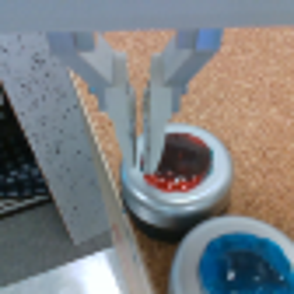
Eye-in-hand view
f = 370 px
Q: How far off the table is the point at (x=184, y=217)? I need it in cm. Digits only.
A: 2.8
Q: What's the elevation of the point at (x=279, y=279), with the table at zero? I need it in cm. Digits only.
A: 4.4
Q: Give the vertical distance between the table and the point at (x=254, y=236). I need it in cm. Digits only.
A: 4.4
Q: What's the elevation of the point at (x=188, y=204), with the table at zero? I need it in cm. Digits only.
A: 3.4
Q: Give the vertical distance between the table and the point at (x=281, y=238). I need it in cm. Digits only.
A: 3.9
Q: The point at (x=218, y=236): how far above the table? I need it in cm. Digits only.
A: 4.0
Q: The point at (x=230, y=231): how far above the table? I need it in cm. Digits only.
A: 3.8
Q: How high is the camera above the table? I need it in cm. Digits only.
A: 20.9
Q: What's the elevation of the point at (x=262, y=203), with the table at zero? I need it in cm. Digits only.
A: 0.0
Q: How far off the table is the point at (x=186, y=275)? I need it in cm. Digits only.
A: 4.0
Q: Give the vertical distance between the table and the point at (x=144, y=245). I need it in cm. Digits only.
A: 0.0
